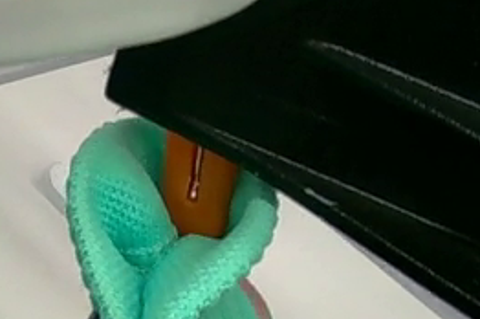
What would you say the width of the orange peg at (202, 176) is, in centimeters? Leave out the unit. 1.3
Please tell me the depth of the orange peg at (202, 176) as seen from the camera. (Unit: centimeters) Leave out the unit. 12.9
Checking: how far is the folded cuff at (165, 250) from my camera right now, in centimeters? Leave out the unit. 12.6
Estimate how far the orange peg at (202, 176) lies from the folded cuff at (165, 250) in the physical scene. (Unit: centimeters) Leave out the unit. 1.5
